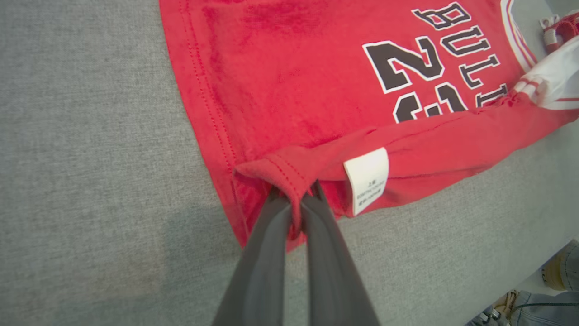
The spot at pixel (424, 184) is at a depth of 6.6 inches.
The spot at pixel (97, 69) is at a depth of 4.7 inches.
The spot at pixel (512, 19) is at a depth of 10.8 inches.
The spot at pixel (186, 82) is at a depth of 5.2 inches.
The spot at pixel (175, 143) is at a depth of 4.9 inches.
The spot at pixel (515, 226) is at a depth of 8.4 inches.
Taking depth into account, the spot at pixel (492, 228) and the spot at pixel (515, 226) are 1.7 inches apart.
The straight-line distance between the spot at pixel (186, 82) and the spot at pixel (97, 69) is 1.9 inches.
